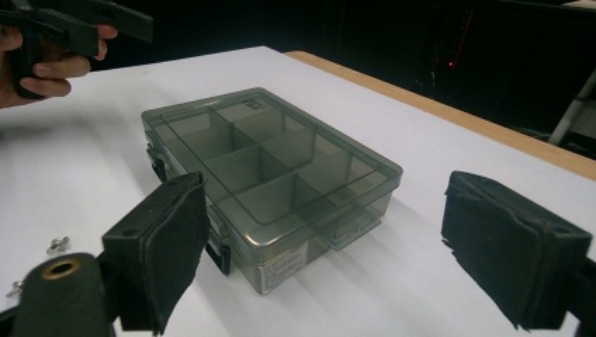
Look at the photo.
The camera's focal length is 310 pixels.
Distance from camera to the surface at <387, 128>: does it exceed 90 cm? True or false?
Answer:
false
